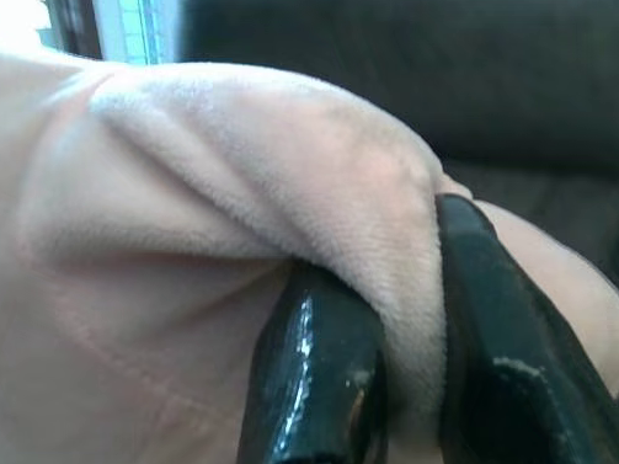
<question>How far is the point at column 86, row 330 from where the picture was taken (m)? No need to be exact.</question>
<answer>0.09 m</answer>
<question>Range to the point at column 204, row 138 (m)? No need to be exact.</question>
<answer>0.07 m</answer>
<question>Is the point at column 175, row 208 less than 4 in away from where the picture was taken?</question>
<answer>Yes</answer>
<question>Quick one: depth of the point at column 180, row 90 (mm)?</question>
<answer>79 mm</answer>
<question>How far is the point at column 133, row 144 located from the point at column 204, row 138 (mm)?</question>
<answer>14 mm</answer>
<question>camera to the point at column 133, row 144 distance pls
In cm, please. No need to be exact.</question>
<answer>8 cm</answer>
